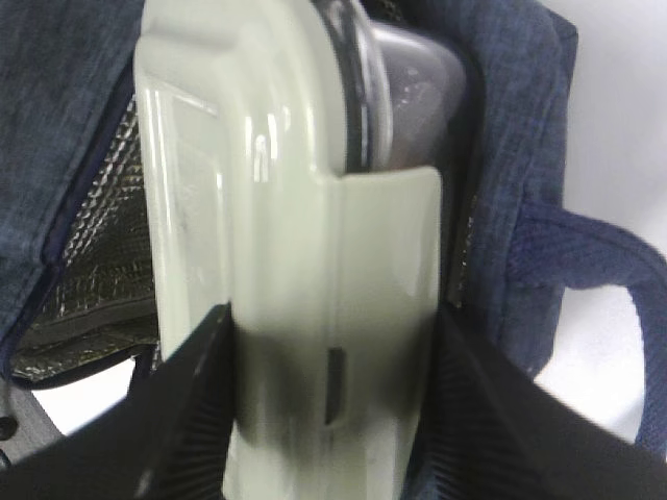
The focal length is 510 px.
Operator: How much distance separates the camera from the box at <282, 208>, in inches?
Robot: ~3.4 inches
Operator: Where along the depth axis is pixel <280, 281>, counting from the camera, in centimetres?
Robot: ~9.1 centimetres
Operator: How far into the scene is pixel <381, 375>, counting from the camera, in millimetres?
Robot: ~99 millimetres
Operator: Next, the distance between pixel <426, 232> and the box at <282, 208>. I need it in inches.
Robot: ~1.1 inches
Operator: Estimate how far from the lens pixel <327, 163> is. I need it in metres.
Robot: ~0.083 metres
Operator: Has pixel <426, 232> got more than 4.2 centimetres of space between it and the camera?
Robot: Yep
